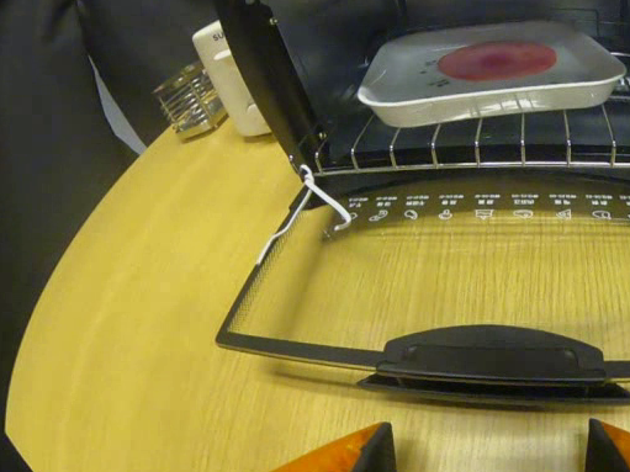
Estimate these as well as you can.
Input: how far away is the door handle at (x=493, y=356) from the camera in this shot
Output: approx. 11.9 cm
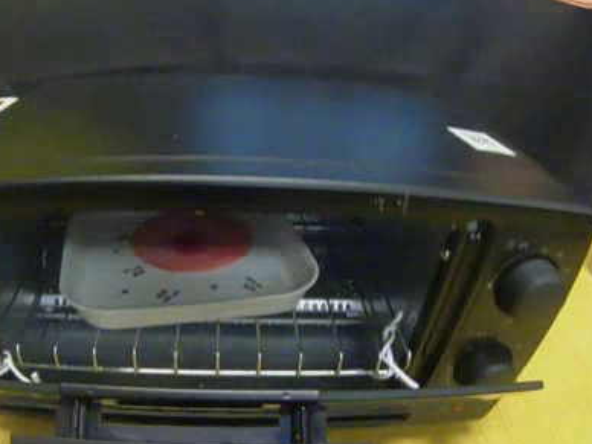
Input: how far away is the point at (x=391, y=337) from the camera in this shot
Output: approx. 26.9 cm
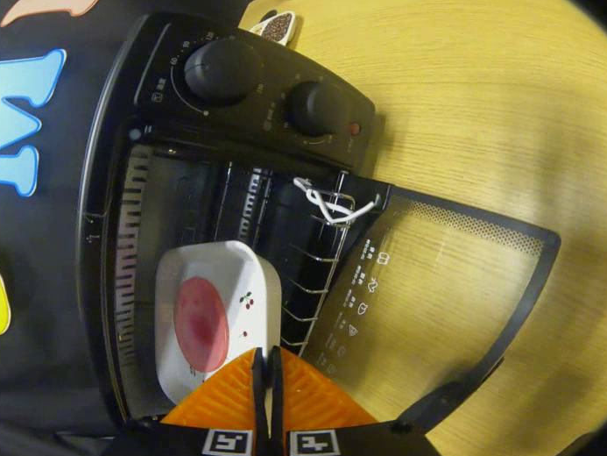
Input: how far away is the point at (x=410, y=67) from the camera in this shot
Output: approx. 19.3 cm
